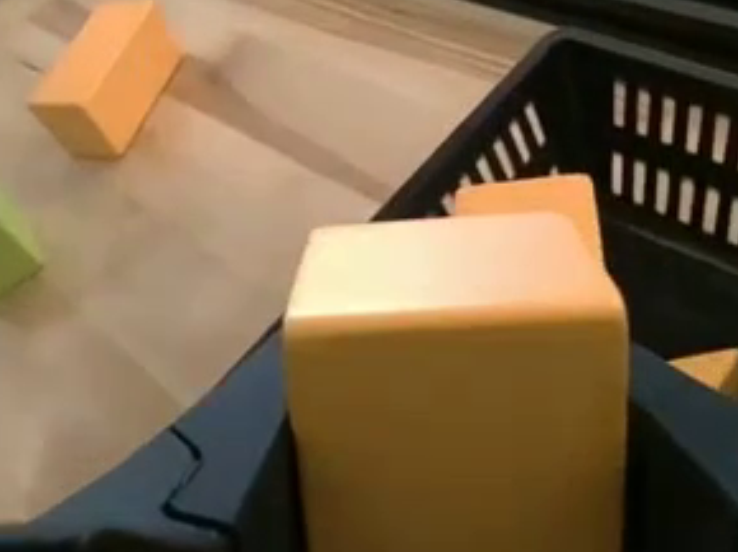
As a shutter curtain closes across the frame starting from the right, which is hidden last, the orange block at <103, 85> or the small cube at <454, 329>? The orange block.
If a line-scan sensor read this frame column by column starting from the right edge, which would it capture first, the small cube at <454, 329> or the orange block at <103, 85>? The small cube.
